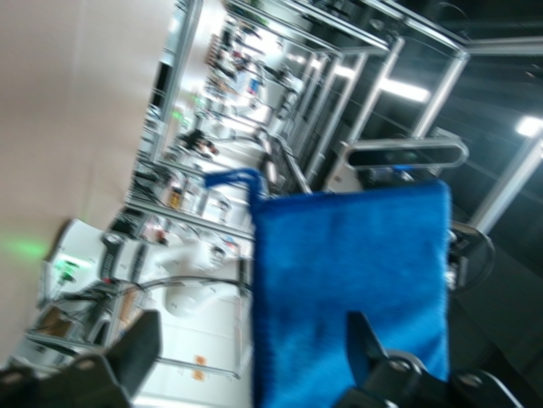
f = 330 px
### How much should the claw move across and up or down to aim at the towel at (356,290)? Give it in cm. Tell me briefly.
Shift 5.7cm to the right and 1.3cm up.

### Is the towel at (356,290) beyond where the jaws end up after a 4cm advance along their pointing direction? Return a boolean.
False

